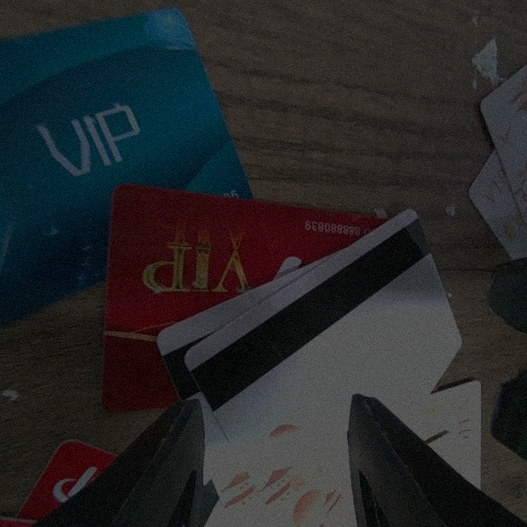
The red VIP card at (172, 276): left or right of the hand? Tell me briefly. Looks like left.
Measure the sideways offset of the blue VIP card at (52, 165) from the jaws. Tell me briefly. Just about 2 inches left.
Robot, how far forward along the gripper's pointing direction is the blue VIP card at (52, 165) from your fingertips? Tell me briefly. 1 inch more.
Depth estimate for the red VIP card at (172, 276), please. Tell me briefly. About 4 inches.
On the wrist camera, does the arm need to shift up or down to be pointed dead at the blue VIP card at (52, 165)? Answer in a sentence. Shift up, then it points at the blue VIP card at (52, 165).
